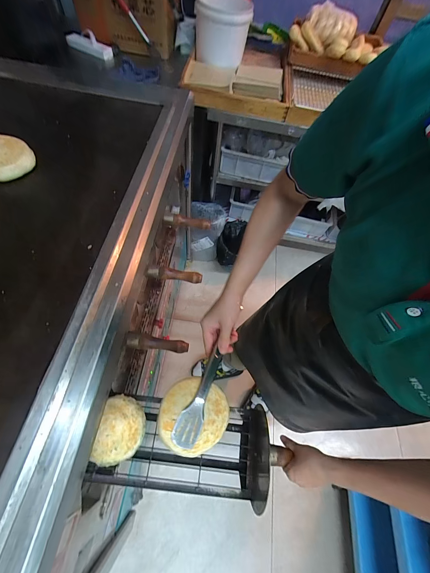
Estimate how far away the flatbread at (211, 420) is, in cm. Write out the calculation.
Opposite edges: (193, 377), (193, 457)
Physical size ≈ 13.6 cm
Size in pixels = 457 - 377 = 80 px
Focal length ≈ 250 px
Distance = focal length × physical size / size in pixels = 250 × 13.6 / 80 = 42.5 cm
